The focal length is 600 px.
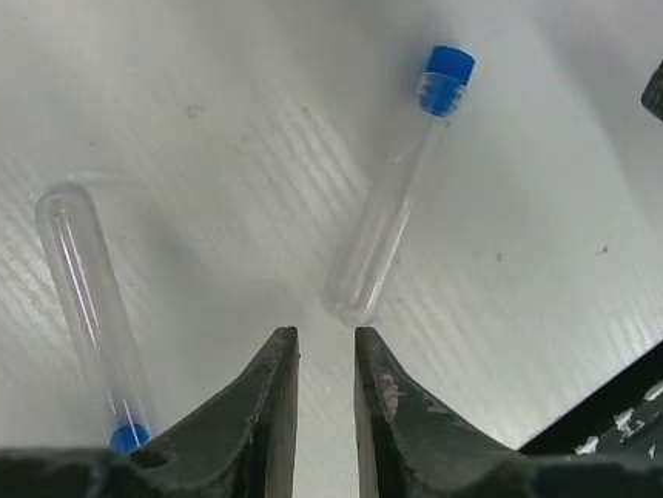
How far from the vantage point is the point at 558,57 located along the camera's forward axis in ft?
0.62

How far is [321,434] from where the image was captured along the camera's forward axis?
0.19 metres

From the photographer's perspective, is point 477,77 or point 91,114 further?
point 477,77

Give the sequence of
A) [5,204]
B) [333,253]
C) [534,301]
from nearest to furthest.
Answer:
[5,204] < [333,253] < [534,301]

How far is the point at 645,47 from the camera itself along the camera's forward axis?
0.20 m

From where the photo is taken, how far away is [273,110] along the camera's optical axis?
0.552 ft

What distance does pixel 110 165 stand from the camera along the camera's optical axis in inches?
6.28

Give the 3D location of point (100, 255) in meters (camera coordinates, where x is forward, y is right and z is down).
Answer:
(0.162, -0.062, 0.002)

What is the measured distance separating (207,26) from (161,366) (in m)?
0.09

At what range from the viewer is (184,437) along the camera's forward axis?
82 mm

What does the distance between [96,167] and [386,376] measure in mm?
99

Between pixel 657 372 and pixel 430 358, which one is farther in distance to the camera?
pixel 657 372

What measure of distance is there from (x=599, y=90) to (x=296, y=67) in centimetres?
9.9

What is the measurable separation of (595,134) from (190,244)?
0.438 ft

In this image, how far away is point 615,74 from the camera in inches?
7.65

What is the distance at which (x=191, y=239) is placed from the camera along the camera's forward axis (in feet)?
0.55

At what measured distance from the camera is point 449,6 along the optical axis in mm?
177

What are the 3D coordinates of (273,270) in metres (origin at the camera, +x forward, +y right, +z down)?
(0.175, -0.017, 0.006)

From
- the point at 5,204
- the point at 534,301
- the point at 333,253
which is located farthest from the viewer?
the point at 534,301

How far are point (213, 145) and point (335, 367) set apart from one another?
7.5 centimetres

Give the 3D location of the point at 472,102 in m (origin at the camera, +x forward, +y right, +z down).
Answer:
(0.183, 0.043, -0.044)

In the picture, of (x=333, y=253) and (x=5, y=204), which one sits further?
(x=333, y=253)

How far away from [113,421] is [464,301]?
11.2 cm
